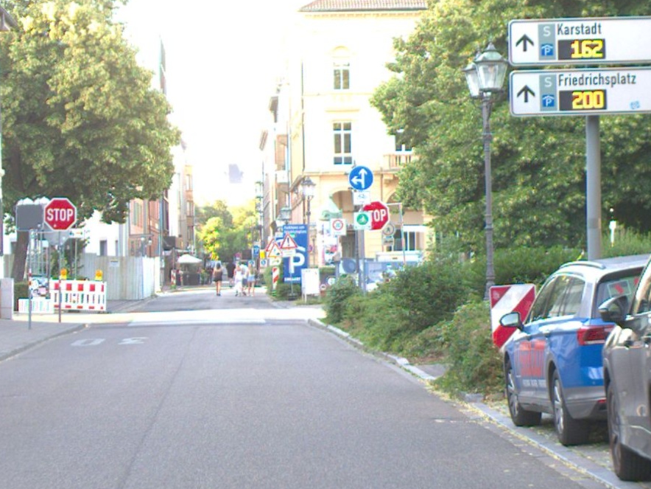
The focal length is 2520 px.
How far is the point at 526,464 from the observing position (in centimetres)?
1845

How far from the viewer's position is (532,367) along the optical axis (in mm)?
23073

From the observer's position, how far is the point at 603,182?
58.3 meters

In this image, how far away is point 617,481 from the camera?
1711 cm

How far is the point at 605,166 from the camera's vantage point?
57847 millimetres

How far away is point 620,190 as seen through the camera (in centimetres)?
5803

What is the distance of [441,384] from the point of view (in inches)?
1180

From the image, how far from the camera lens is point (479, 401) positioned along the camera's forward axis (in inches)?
1045
